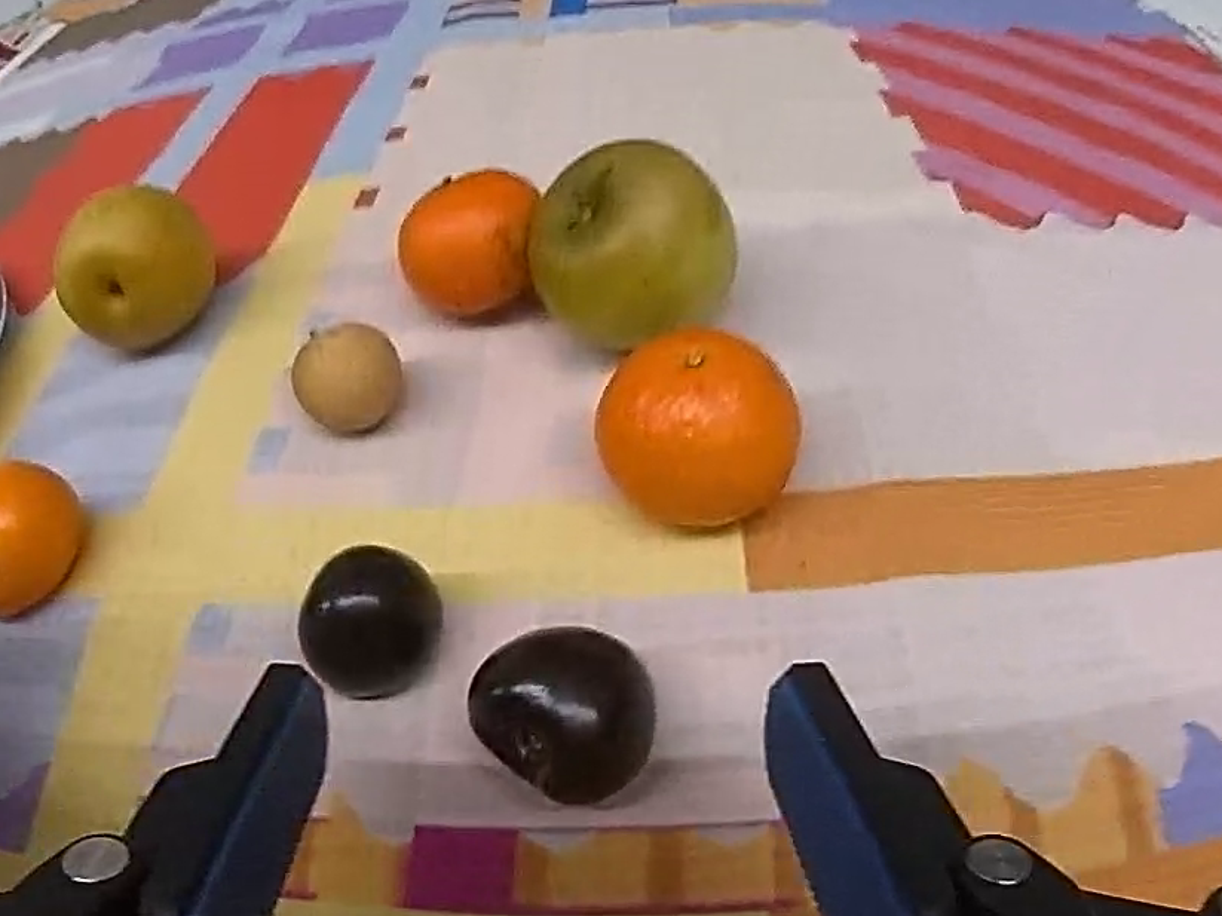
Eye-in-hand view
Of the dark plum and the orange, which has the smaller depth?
dark plum
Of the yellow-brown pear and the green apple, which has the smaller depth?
green apple
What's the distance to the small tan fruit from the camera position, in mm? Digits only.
205
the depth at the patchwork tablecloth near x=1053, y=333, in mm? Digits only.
213
